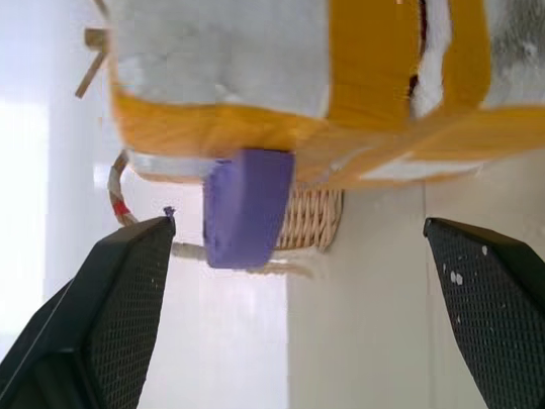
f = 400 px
Judging from the image, how far is the point at 109,378 from the point at 521,275, in cm? A rough figure will do. 7
Length of the straight line joining the point at 262,287 and the point at 118,331, in cm? A rough figure will do. 58
Depth of the point at 109,378 from the viewer, in cm? A rough figure will do. 7
Report the point-to-point distance between the point at 236,247 and the point at 490,261. Answer in cm. A rough figure will do. 11
The point at 490,261 — depth, in cm? A rough figure will do. 8
the depth at the point at 259,388, in cm? A rough figure will do. 65
Determine whether the point at 236,247 or the point at 262,287 is closer to the camera. point at 236,247
